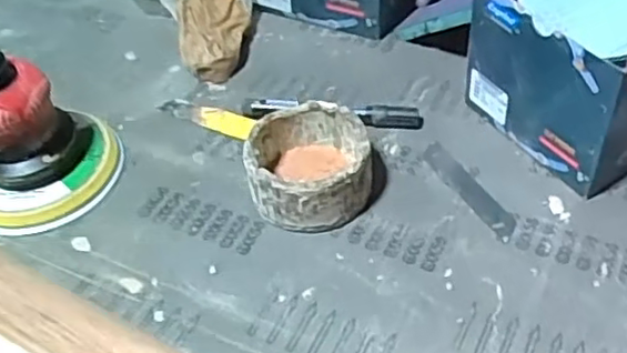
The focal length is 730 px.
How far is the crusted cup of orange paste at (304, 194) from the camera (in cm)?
49.5
